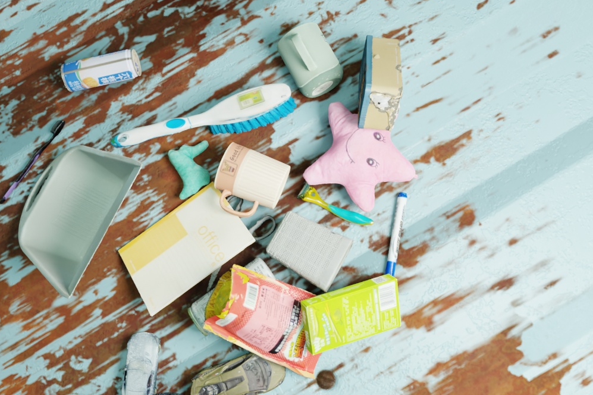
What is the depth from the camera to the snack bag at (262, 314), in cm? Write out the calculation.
Edges: (207, 304), (319, 355)
Actual size across the view ≈ 19.1 cm
Size in the image = √((319 - 207)² + (355 - 304)²) = 123 px
Focal length ≈ 550 px
Distance = focal length × actual size / size in the image = 550 × 19.1 / 123 = 85.4 cm
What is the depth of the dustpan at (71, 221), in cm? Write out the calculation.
Edges: (132, 158), (59, 293)
Actual size across the view ≈ 24.9 cm
Size in the image = √((132 - 59)² + (293 - 158)²) = 153 px
Distance = focal length × actual size / size in the image = 550 × 24.9 / 153 = 89.5 cm
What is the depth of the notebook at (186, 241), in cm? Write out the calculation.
Edges: (139, 293), (241, 219)
Actual size across the view ≈ 21.2 cm
Size in the image = √((241 - 139)² + (293 - 219)²) = 126 px
Distance = focal length × actual size / size in the image = 550 × 21.2 / 126 = 92.5 cm
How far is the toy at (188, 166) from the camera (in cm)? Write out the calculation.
Edges: (182, 145), (196, 192)
Actual size across the view ≈ 8.7 cm
Size in the image = √((196 - 182)² + (192 - 145)²) = 49 px
Distance = focal length × actual size / size in the image = 550 × 8.7 / 49 = 97.7 cm
